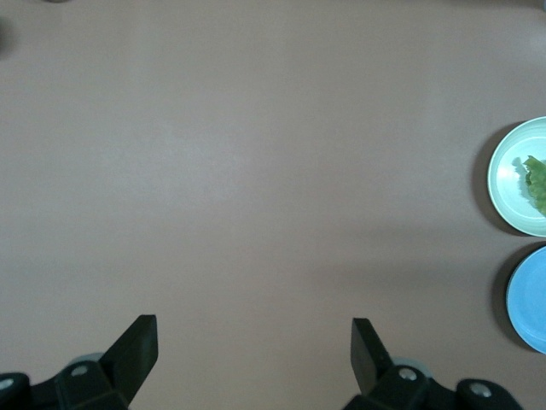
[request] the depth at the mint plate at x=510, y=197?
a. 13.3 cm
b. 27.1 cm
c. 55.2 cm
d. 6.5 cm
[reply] c.
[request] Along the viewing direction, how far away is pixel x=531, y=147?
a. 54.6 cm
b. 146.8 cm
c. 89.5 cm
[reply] a.
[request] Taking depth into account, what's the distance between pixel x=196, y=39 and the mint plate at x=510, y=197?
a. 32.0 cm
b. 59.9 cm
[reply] b.
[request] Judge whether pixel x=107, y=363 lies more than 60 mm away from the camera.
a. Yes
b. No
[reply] a.
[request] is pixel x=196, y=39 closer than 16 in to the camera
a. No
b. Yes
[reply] a.
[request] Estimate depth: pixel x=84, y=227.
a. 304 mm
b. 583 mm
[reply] b.
